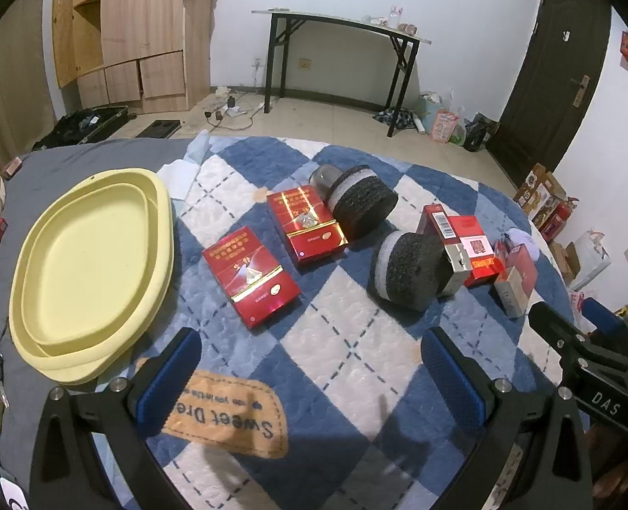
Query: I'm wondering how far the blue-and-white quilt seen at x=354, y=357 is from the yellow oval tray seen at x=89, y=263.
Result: Around 33.1 cm
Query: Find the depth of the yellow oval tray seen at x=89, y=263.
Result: Around 23.7 cm
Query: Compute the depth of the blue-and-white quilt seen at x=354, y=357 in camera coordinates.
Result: Around 22.6 cm
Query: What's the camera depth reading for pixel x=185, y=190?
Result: Around 31.1 cm
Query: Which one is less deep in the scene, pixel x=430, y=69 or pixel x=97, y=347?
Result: Pixel x=97, y=347
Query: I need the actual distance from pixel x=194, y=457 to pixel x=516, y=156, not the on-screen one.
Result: Around 238.5 cm
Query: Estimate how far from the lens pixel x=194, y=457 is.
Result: Around 15.3 cm
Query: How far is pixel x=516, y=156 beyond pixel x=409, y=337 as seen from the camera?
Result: Around 126.8 cm
